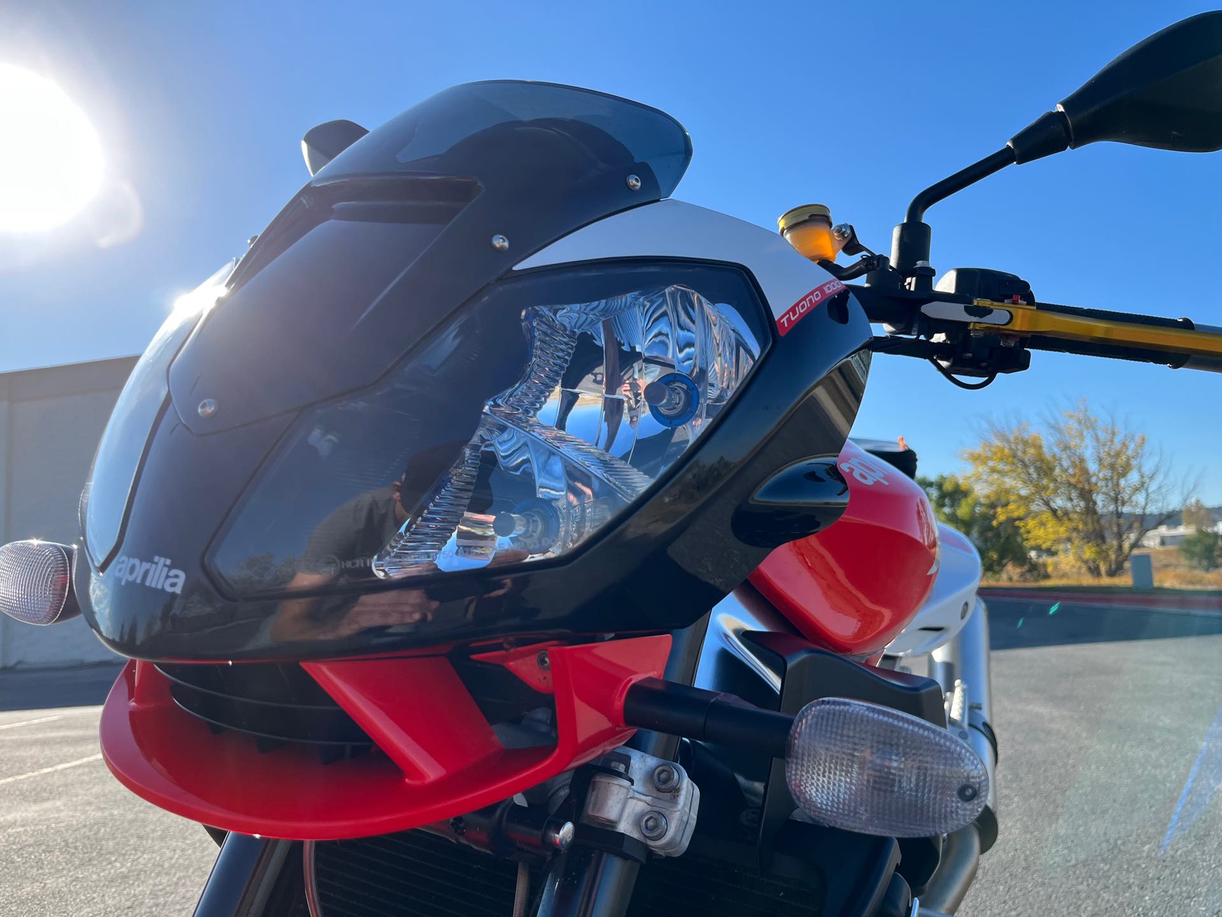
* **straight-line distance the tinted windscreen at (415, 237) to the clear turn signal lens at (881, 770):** 30.0 centimetres
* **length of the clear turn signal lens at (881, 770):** 7.8 centimetres
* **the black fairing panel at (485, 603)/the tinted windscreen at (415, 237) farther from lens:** the tinted windscreen
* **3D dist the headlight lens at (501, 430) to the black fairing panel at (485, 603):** 7.1 centimetres
